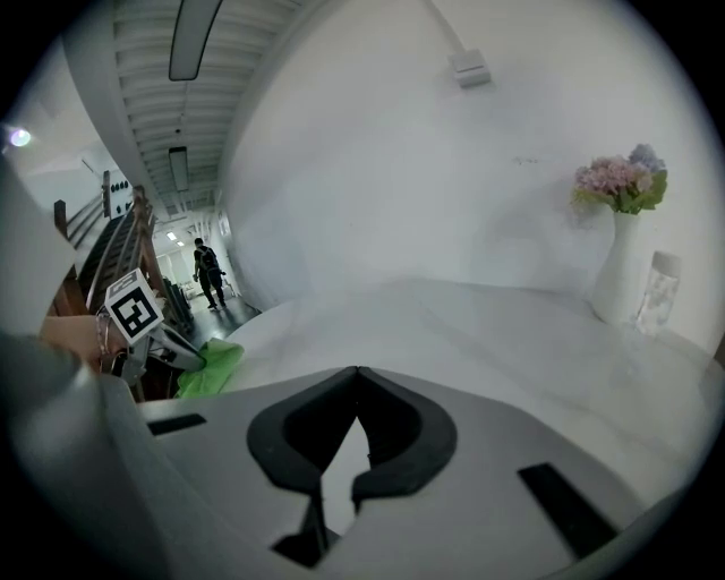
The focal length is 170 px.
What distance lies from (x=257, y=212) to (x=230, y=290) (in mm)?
3301

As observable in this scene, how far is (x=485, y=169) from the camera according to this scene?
0.314m

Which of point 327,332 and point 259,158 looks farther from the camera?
point 259,158

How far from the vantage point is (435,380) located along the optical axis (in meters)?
0.201

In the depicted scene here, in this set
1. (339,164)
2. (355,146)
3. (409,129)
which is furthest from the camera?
(339,164)

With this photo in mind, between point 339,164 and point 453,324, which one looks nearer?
point 453,324

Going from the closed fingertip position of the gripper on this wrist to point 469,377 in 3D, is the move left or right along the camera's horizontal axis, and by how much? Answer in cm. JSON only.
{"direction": "right", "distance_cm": 15.3}

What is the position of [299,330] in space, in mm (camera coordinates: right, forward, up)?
(-142, 392, -108)

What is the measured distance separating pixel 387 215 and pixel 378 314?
0.338 metres

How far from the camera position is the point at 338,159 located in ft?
1.930

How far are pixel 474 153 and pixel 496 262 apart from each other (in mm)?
284

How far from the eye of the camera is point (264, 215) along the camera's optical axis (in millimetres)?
1224

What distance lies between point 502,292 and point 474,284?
84 mm

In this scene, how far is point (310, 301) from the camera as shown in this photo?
0.556 metres

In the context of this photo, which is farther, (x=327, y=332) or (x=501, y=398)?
(x=327, y=332)

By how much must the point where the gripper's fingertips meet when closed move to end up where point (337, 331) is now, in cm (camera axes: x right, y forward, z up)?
(-4.0, 25.5, -4.7)

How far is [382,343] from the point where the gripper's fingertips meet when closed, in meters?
0.203

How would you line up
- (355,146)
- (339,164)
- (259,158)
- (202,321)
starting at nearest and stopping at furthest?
(355,146), (339,164), (259,158), (202,321)

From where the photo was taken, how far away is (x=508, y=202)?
1.015 ft

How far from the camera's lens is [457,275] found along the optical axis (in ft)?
1.511

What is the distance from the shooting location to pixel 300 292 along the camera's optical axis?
3.915 feet

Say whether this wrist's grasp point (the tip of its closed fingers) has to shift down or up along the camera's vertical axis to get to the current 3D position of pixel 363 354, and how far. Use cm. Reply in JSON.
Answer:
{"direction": "down", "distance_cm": 6.5}

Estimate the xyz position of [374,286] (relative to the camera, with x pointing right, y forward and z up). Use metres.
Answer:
(0.053, 0.579, -0.003)

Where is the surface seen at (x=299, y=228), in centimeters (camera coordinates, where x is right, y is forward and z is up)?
(-33.8, 92.6, 32.6)

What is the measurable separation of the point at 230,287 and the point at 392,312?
452.5cm

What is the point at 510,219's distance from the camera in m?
0.319

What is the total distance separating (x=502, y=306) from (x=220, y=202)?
3.922 metres
